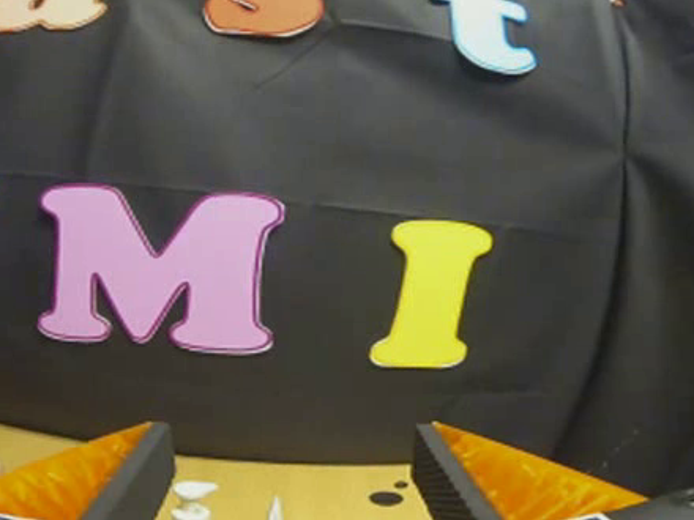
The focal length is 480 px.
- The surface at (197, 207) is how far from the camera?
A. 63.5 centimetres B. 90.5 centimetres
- A. 63.5 centimetres
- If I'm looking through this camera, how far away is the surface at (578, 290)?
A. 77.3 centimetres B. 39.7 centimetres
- A. 77.3 centimetres
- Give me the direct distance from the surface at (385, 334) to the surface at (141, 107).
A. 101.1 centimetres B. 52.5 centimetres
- B. 52.5 centimetres
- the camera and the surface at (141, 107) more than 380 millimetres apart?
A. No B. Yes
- B. Yes
